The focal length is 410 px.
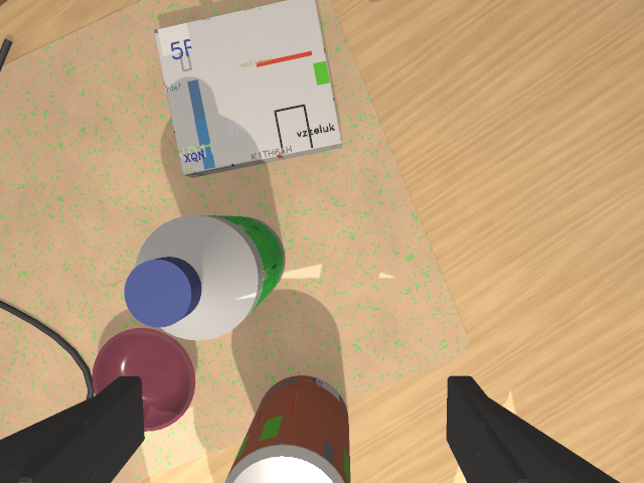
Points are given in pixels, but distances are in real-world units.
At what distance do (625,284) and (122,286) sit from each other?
40.1 centimetres

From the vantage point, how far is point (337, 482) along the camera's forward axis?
0.22 metres

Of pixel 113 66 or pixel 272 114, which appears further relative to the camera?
pixel 113 66

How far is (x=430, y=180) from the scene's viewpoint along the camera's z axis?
0.32 meters

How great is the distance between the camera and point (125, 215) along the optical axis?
1.091 feet

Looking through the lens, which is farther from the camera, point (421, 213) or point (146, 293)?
point (421, 213)

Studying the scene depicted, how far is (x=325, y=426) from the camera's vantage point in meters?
0.26

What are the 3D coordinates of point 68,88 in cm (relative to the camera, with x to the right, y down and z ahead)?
(-20.4, -12.4, 32.9)

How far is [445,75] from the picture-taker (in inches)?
12.45

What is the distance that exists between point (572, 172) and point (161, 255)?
0.30m

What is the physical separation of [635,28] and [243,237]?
1.089 feet

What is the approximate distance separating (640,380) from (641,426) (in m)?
0.04

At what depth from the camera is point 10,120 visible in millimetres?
333

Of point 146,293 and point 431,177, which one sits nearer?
point 146,293

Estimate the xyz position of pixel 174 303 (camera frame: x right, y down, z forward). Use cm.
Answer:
(-6.4, 2.7, 17.8)

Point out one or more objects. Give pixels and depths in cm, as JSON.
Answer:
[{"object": "bowl", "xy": [155, 370], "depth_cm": 33.4}, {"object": "can", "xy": [296, 436], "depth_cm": 23.6}, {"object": "box", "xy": [249, 88], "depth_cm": 30.0}, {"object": "bottle", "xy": [203, 274], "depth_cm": 19.6}]

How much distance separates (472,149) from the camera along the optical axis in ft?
1.04

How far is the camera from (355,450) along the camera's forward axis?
1.101ft
